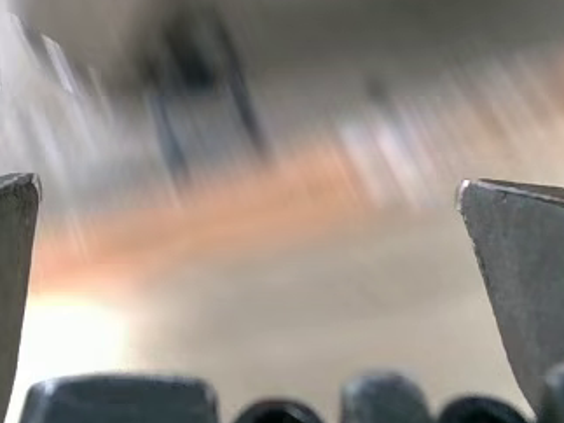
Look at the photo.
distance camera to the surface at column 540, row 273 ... 87 millimeters
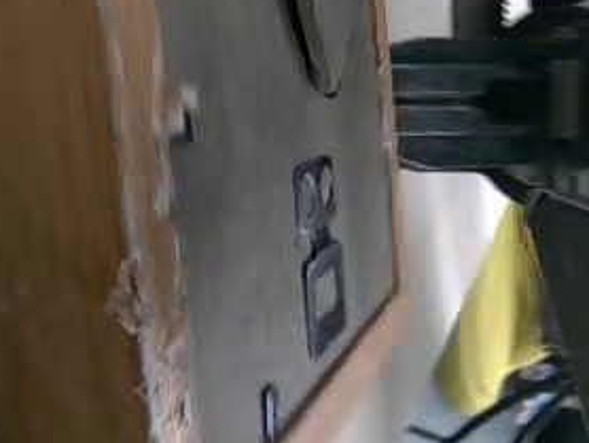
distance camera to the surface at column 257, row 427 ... 112 millimeters
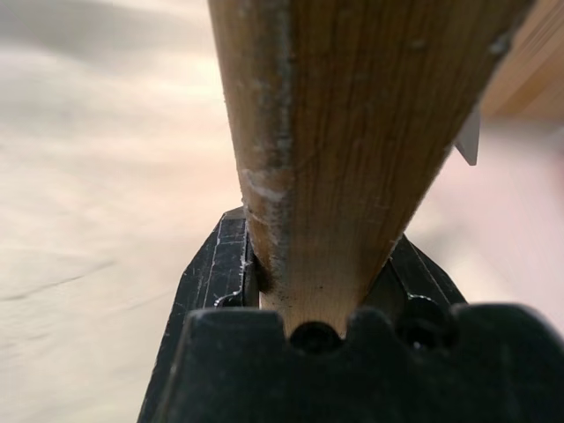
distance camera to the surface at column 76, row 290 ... 126 millimeters
